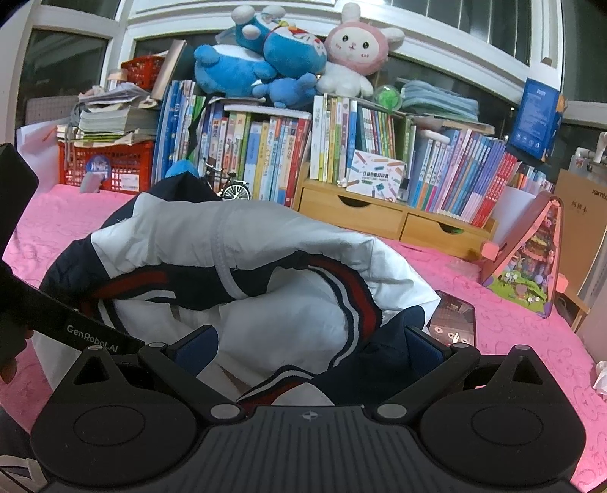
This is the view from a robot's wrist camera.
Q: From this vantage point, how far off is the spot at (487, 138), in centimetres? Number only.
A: 54
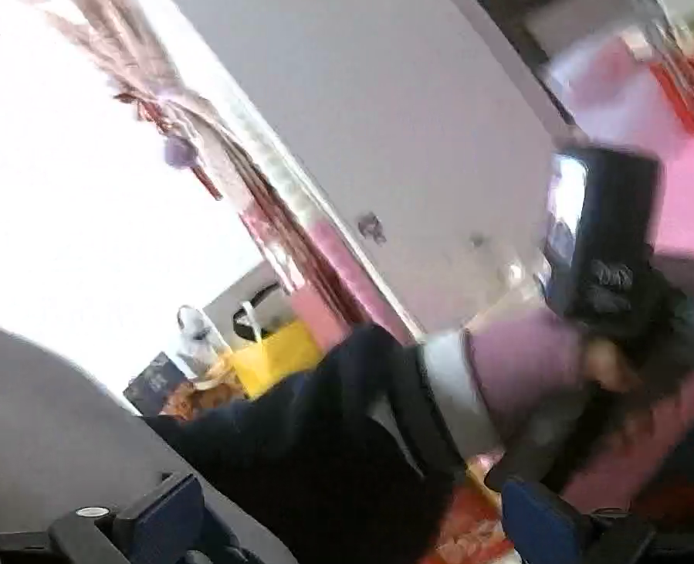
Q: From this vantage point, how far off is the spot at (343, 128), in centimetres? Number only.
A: 76
